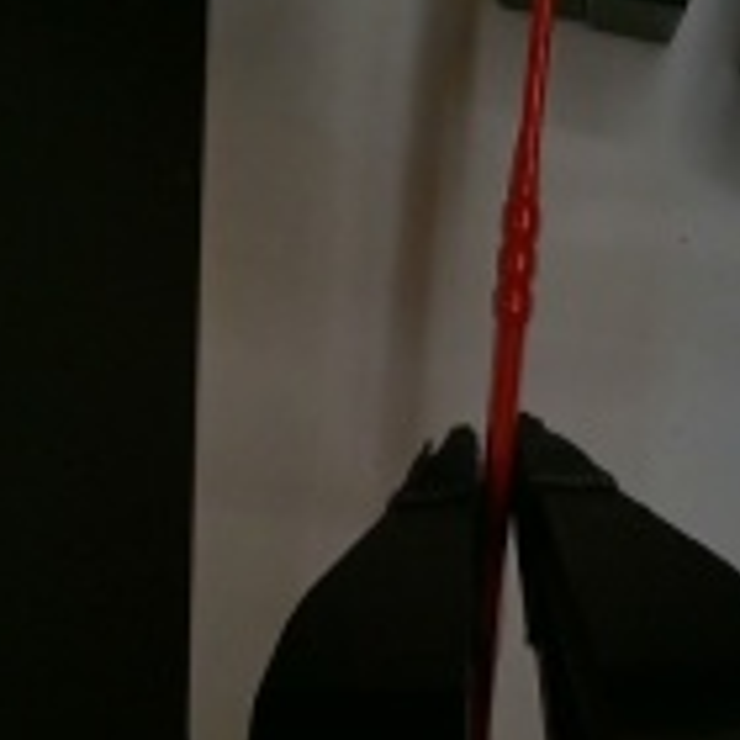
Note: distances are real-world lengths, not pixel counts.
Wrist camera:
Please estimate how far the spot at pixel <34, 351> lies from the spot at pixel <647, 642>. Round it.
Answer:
The spot at pixel <34, 351> and the spot at pixel <647, 642> sit about 21 cm from each other.
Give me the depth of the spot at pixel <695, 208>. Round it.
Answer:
The estimated depth of the spot at pixel <695, 208> from the camera is 20 cm.
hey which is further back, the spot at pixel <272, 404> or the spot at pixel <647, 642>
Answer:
Of the spot at pixel <272, 404> and the spot at pixel <647, 642>, the one sitting further away is the spot at pixel <272, 404>.
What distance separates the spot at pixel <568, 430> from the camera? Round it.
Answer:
The camera's distance to the spot at pixel <568, 430> comes out to 21 cm.
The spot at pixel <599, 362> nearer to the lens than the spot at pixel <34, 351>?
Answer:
yes
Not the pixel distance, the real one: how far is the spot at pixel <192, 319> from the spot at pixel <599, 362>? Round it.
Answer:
The vector from the spot at pixel <192, 319> to the spot at pixel <599, 362> has a length of 11 cm.
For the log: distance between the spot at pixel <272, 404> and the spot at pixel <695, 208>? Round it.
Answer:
Measured in 3D, the distance from the spot at pixel <272, 404> to the spot at pixel <695, 208> is 12 cm.
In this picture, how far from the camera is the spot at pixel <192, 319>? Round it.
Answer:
The distance from the camera to the spot at pixel <192, 319> is 23 cm.
